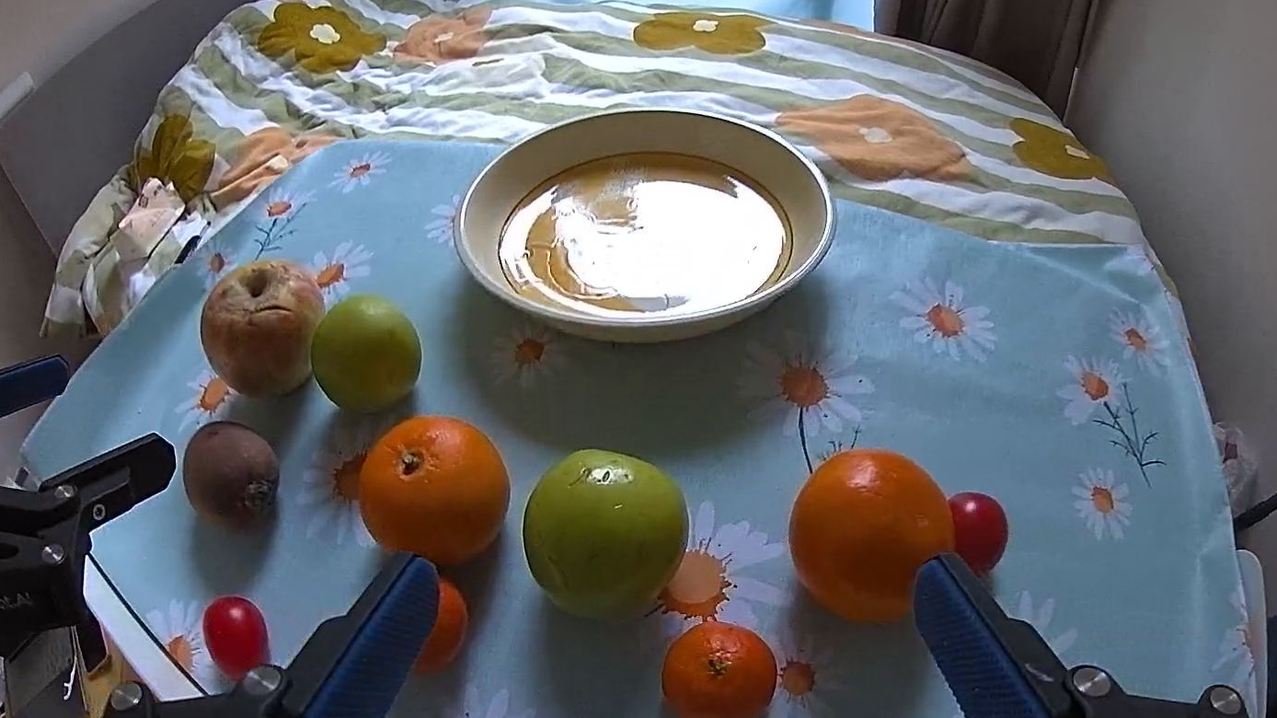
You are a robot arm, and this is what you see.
In a mirror-image copy of this photo, is the large green apple at (602, 520) to the left or right of the wrinkled russet apple at (258, 317)?
Left
For a viewer looking at a mirror reflection of this photo, which item sits on the right-hand side, the wrinkled russet apple at (258, 317) or the large green apple at (602, 520)?
The wrinkled russet apple
